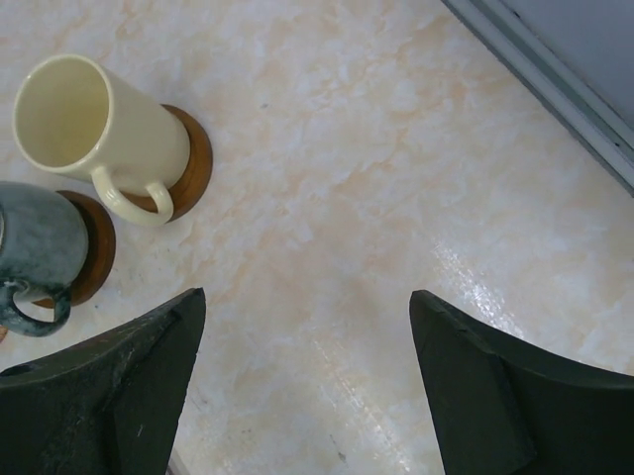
Input: I need to know: is the table at (347, 178) over 170 mm from the camera?
Output: yes
Input: Guess how far pixel (199, 45) is from the lens.
Output: 364 mm
Input: What's the distance from my viewpoint to the cream cup at (94, 124)?
Output: 294 mm
Input: Give an estimate of the distance between the table at (347, 178) and pixel (99, 160).
Output: 180 mm
Input: How distant is the grey cup at (35, 242) from the brown coaster at (195, 158)?
Output: 136 mm
Input: What distance is there between the cream cup at (94, 124) and pixel (620, 261)?
Output: 399 mm
